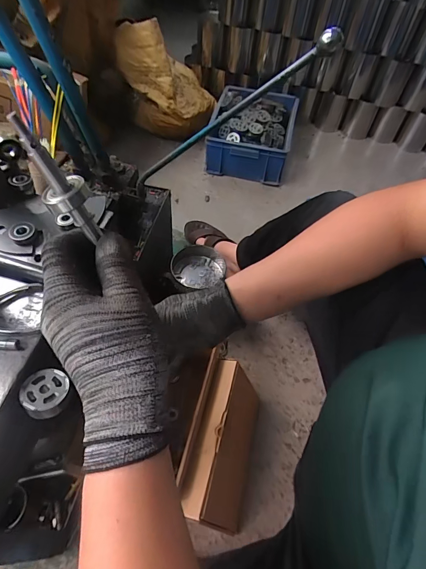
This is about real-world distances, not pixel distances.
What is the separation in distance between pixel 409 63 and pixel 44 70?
1386 mm

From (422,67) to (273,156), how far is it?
0.720 metres

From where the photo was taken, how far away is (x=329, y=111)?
1.561 m

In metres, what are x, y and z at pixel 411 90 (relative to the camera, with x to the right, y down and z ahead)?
(0.812, -0.791, 1.444)

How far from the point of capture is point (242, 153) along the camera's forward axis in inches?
49.72

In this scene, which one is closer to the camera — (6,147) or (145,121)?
(6,147)

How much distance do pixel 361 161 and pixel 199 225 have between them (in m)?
0.913

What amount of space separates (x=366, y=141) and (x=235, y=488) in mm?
1548

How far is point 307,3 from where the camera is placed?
135.9cm

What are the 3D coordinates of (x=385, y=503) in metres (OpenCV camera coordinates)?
(0.135, 0.171, 0.276)

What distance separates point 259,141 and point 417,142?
760 mm

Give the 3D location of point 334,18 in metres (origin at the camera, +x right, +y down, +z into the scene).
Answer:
(0.460, -1.007, 1.336)

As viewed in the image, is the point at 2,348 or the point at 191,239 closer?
the point at 2,348

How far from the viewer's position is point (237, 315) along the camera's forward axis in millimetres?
438

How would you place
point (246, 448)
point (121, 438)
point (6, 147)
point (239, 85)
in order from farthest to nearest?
point (239, 85) > point (246, 448) > point (6, 147) > point (121, 438)

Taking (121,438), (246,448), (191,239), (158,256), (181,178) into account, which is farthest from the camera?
(181,178)

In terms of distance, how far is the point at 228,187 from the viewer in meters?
1.329

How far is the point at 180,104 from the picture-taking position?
1373 mm

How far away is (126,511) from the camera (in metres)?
0.196

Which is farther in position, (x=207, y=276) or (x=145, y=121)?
(x=145, y=121)

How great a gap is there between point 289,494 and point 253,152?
1.041 meters

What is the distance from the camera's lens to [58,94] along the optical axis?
57.7 centimetres

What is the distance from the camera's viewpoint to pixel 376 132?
5.258ft
